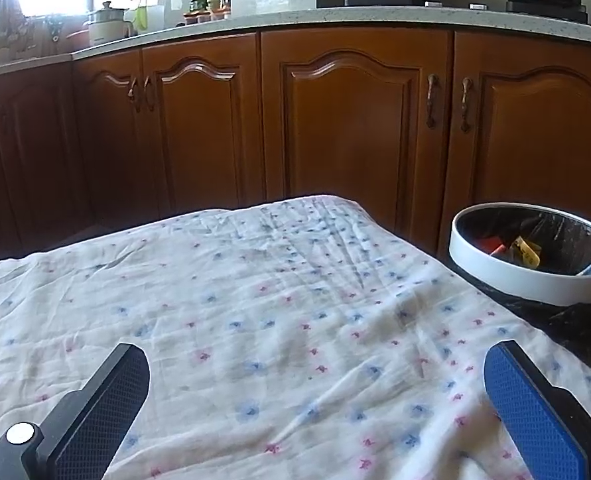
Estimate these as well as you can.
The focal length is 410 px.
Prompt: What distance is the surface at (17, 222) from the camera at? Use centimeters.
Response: 123.7

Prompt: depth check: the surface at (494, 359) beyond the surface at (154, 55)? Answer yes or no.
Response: No

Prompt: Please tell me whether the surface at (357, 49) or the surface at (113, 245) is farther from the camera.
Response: surface at (357, 49)

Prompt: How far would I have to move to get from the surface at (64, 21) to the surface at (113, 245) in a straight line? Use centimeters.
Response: 158.1

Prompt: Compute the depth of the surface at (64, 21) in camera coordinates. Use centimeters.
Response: 144.8

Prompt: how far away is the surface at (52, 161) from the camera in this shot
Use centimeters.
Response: 131.3

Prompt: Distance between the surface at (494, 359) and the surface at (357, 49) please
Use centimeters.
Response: 82.1

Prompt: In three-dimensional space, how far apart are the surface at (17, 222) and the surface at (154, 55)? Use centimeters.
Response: 75.7

